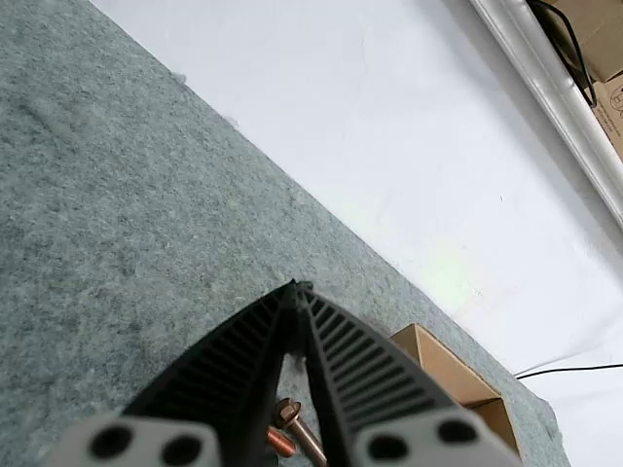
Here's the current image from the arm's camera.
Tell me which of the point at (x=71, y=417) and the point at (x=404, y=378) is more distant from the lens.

point at (x=71, y=417)

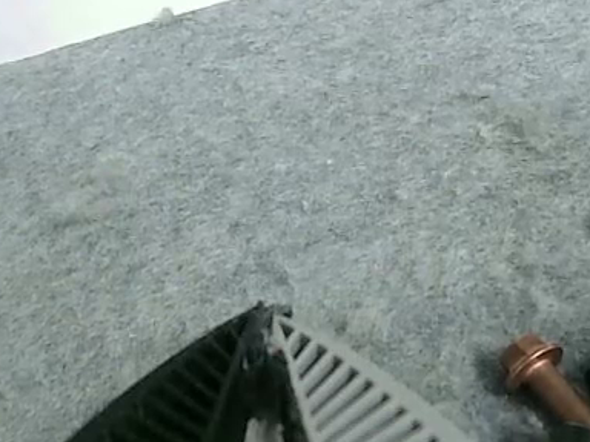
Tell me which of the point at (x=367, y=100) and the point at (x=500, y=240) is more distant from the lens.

point at (x=367, y=100)

